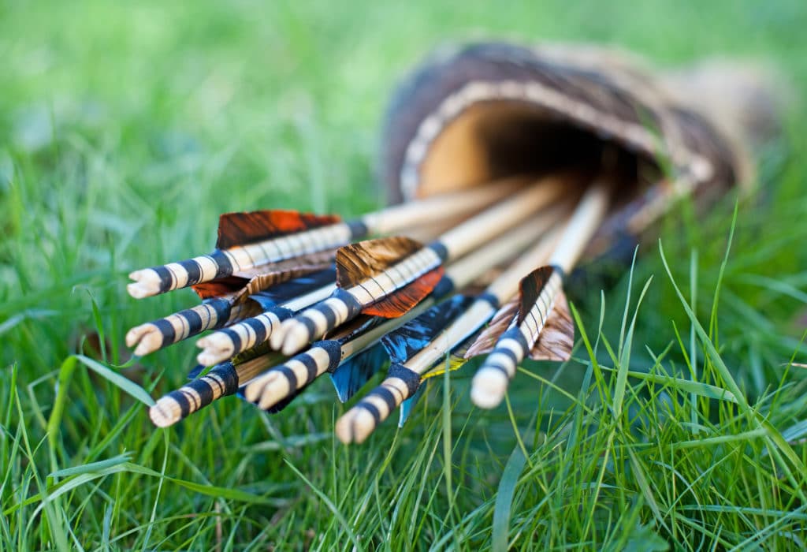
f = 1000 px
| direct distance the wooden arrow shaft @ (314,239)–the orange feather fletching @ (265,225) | 3 centimetres |
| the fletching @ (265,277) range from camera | 48 centimetres |
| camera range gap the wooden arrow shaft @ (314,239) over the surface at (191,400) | 11 centimetres |
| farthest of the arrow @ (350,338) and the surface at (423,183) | the surface at (423,183) |
